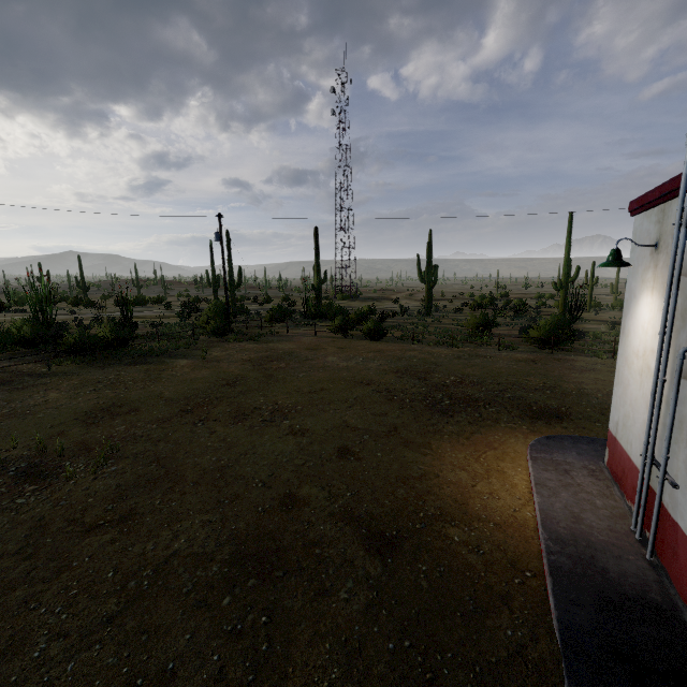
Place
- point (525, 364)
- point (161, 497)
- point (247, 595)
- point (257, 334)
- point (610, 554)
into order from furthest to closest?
1. point (257, 334)
2. point (525, 364)
3. point (161, 497)
4. point (610, 554)
5. point (247, 595)

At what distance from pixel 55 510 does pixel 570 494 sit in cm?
899

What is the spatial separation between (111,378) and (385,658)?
14.7 metres

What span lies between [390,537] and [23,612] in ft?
15.3

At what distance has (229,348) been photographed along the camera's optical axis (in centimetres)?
2056

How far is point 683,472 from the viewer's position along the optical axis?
163 inches

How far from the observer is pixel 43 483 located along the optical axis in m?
6.76

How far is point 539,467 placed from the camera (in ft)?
22.7

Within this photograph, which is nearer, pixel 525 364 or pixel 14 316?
pixel 525 364

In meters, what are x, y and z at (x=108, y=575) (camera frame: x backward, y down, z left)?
(-4.59, 3.11, 3.13)

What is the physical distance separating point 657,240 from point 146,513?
9.27 m

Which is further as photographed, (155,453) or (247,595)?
(155,453)

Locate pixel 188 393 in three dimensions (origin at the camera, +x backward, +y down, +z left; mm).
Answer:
(-12148, 1765, 5486)

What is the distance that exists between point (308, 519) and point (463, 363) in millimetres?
11910

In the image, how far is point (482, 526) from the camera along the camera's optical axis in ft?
17.7

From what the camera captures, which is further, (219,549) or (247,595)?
(219,549)

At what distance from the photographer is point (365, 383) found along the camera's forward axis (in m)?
12.7

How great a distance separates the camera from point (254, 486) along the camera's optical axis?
656cm

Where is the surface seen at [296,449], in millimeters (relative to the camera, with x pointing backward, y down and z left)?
(-7879, 2425, 1071)

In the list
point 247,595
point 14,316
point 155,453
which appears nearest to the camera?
point 247,595

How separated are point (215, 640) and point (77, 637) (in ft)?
5.02

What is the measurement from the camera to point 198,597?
4.28m

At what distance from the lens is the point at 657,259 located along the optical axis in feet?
16.9
